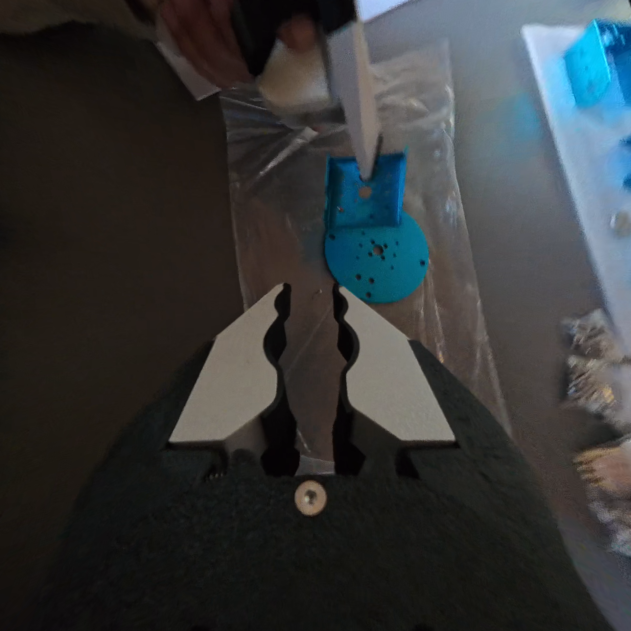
Input: How much distance separates the camera from the spot at pixel column 563, row 314, in centimetres?
Output: 21cm
Input: Does the camera see the spot at pixel column 134, row 26 from a shorter distance than the spot at pixel column 379, row 430?
Output: no
Input: Tell me the distance from the viewpoint to the spot at pixel column 111, row 64. Measure in centimetres.
Output: 19cm
